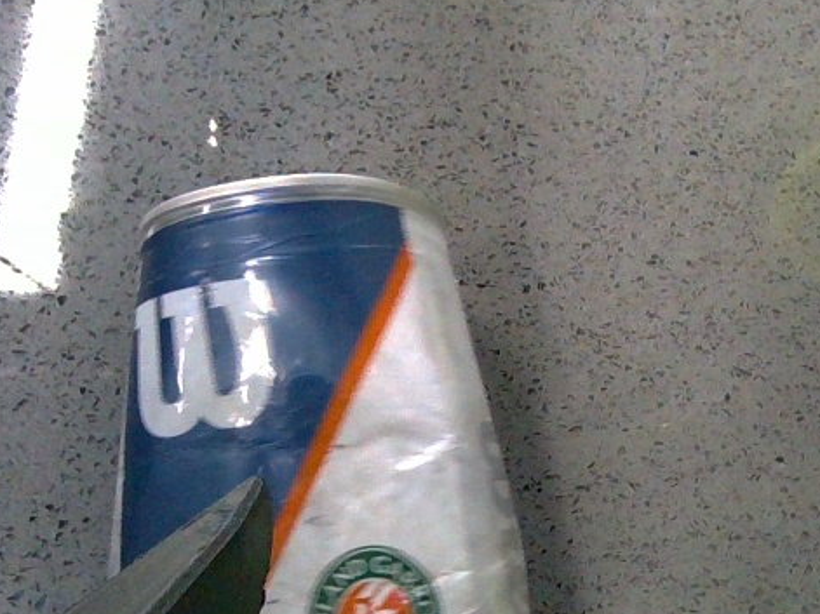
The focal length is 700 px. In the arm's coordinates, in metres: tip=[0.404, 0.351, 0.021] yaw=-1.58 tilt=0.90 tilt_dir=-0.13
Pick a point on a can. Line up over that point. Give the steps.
Can: at (305, 360)
Going straight down, the gripper lands at: (497, 536)
Error right in the picture ~ -0.042 m
Error up in the picture ~ 0.033 m
Picture right, in the arm's axes = (cos(yaw), sin(yaw)) = (cos(-1.58), sin(-1.58)) = (-0.009, -1.000)
Picture up, in the arm's axes = (-sin(yaw), cos(yaw)) = (1.000, -0.009)
Move = error right * picture right + error up * picture up = -0.042 * (-0.009, -1.000) + 0.033 * (1.000, -0.009) = (0.033, 0.042) m
New position = tip + move = (0.404, 0.351) + (0.033, 0.042) = (0.437, 0.393) m
Distance to move = sqrt(0.033**2 + 0.042**2) = 0.053 m
Lined up already (within 0.02 m)? 0.053 >= 0.02, so no
